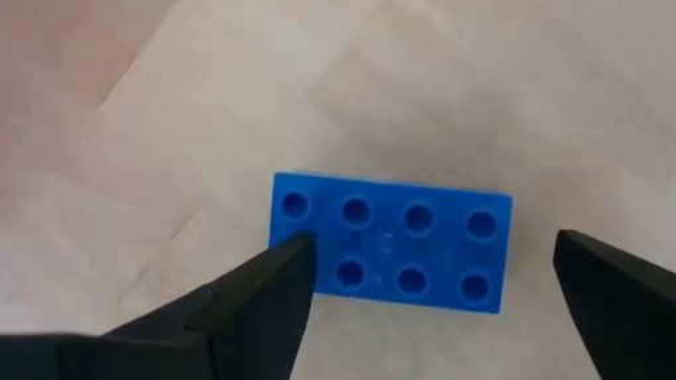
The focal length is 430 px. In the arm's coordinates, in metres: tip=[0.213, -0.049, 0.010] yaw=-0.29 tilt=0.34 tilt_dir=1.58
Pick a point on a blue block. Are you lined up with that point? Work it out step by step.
Blue block: at (392, 240)
Spot straight below the gripper: (435, 242)
Error right in the picture ≈ -0.012 m
Error up in the picture ≈ 0.001 m
Picture right, in the arm's axes = (cos(yaw), sin(yaw)) = (cos(-0.29), sin(-0.29)) = (0.958, -0.286)
Picture up, in the arm's axes = (-sin(yaw), cos(yaw)) = (0.286, 0.958)
Move = error right * picture right + error up * picture up = -0.012 * (0.958, -0.286) + 0.001 * (0.286, 0.958) = (-0.011, 0.004) m
New position = tip + move = (0.213, -0.049) + (-0.011, 0.004) = (0.202, -0.045) m
Length of the move = sqrt((-0.011)^2 + 0.004^2) = 0.012 m
Lined up (within 0.02 m)? 0.012 < 0.02, so yes
